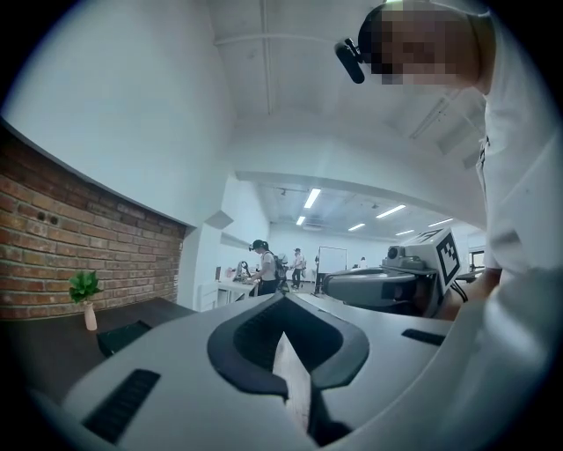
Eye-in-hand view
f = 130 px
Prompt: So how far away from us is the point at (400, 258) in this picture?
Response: 149 mm

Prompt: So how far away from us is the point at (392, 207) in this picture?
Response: 3330 mm

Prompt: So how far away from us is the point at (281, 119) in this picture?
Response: 1569 mm

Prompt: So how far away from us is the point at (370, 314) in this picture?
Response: 60 mm

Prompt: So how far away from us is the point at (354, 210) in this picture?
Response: 4044 mm

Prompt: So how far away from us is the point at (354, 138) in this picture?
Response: 1517 mm

